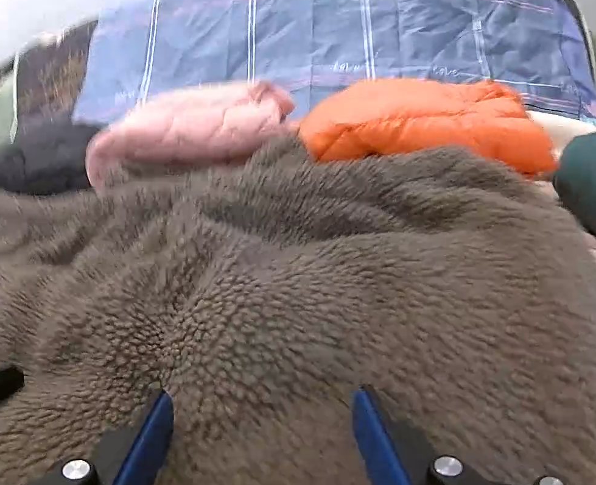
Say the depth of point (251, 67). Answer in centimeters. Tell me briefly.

Along the camera's viewing axis, point (251, 67) is 91.3 cm out.

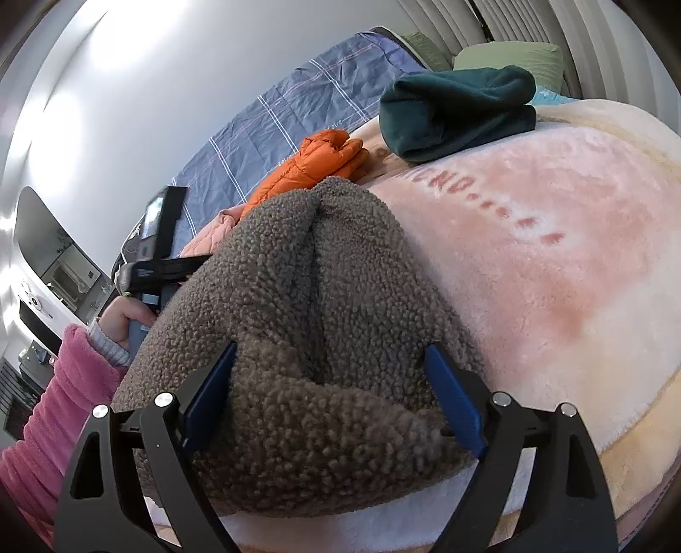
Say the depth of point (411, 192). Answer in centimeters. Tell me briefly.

Along the camera's viewing axis, point (411, 192) is 29.5 cm out.

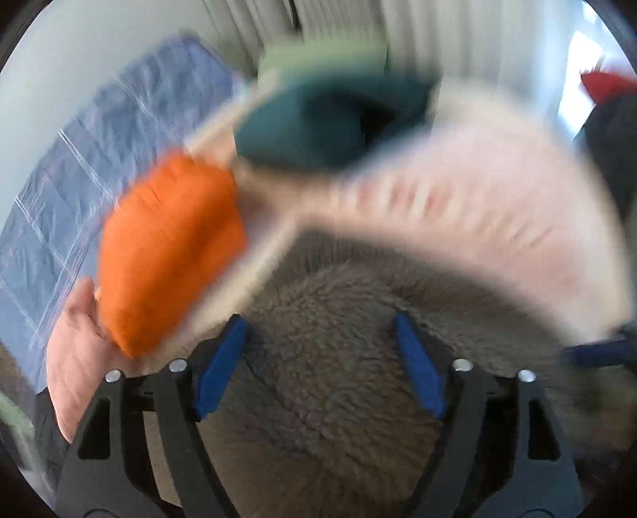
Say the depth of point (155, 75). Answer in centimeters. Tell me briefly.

Along the camera's viewing axis, point (155, 75) is 60.1 cm out.

